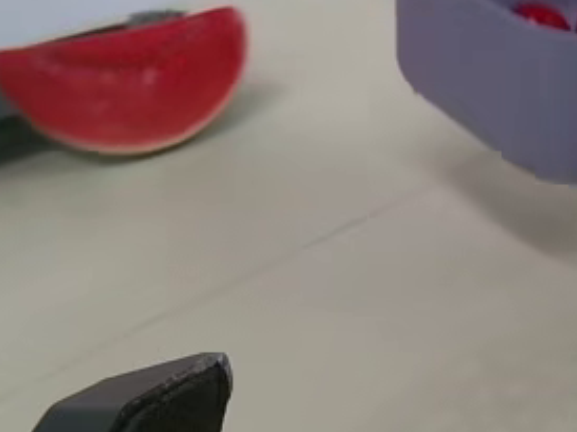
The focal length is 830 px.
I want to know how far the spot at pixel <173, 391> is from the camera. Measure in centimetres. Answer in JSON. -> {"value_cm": 8.4}
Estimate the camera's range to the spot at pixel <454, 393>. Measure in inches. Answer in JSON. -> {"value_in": 11.9}
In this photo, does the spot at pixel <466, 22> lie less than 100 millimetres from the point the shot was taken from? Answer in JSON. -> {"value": false}
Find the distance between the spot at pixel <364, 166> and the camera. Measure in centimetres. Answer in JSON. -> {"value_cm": 46.0}
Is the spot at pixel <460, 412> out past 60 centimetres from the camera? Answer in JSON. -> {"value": false}
